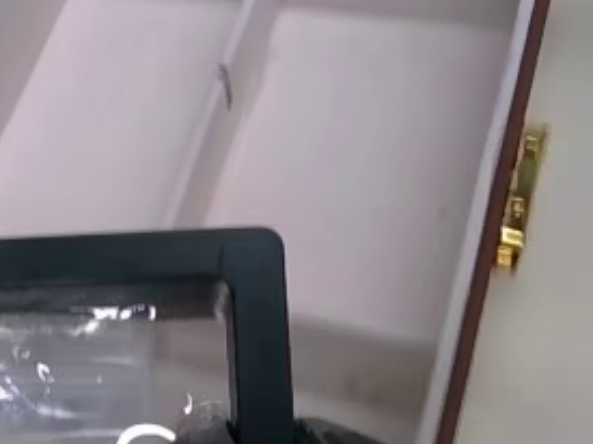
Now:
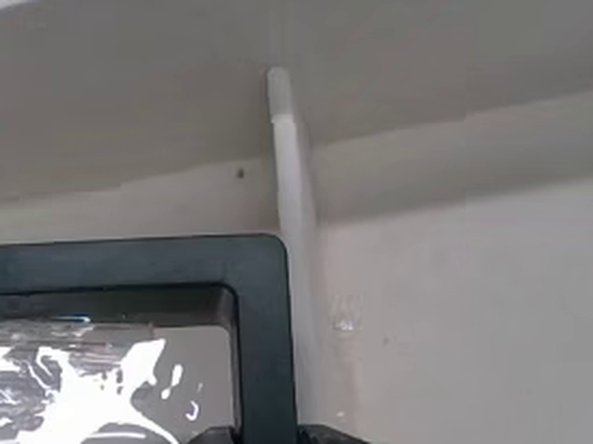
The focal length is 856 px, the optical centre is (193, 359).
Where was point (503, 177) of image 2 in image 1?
[379, 7]
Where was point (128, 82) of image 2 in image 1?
out of view
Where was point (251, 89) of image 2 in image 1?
out of view
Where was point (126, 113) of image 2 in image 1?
out of view
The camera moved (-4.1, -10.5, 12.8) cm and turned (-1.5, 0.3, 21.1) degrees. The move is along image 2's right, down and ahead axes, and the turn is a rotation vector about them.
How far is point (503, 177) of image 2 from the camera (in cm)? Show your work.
Same point in image 1: (379, 7)
Lens distortion: small
Corrected for the turn = (379, 7) rotated by (1.5, -0.3, -21.1) degrees = (232, -62)
Parallax in x = 232 - 503 = -271 px
Pixels from centre = 232 - 193 = 39 px
Depth = (focal length * move right - pixels from centre * move ahead) / parallax = (856 * (-4.1) - 39 * 12.8) / (-271) = (-3509.6 - 499.2) / (-271) = -4008.8 / (-271) = 14.8 cm
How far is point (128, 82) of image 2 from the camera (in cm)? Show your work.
Same point in image 1: out of view, so can't triangulate
Depth by eye ~ 14.0 cm
